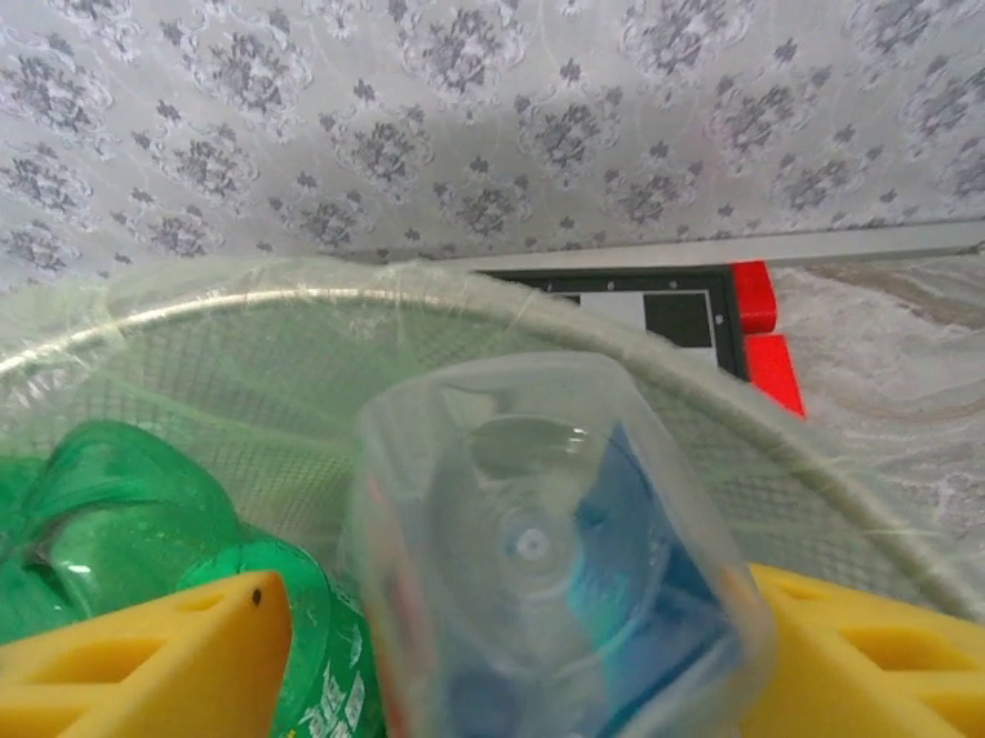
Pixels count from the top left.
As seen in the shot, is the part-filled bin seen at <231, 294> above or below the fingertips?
In the shot, the part-filled bin seen at <231, 294> is above the fingertips.
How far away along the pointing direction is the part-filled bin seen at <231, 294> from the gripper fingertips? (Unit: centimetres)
Along the tool axis, the part-filled bin seen at <231, 294> sits beyond the tool tip by 4.3 centimetres.
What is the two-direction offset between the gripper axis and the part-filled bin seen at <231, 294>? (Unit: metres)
To line the gripper up with the part-filled bin seen at <231, 294> in its own frame, it should move 0.052 metres left and 0.035 metres up.
